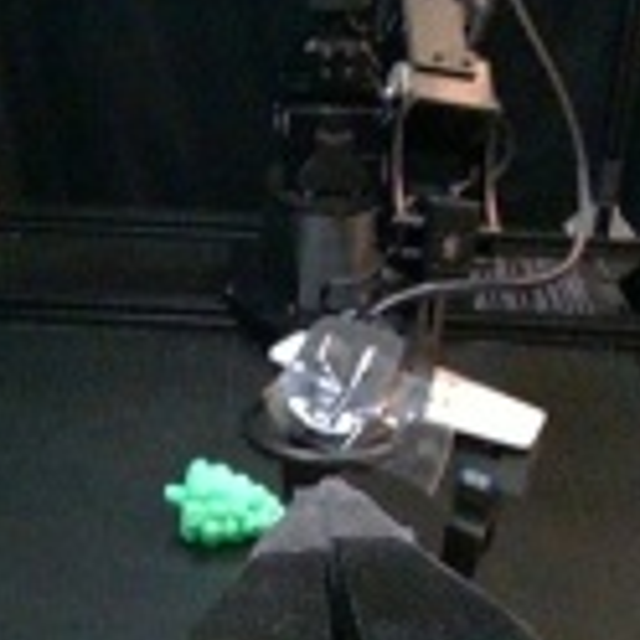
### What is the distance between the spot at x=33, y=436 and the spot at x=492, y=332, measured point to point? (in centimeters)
43.1

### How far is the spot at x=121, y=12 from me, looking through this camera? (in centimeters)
99.5

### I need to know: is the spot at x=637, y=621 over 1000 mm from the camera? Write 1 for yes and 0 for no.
0

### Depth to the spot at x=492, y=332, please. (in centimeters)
79.2

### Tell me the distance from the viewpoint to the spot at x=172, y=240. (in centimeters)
94.8

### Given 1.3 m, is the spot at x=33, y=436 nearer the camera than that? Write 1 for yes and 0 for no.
1

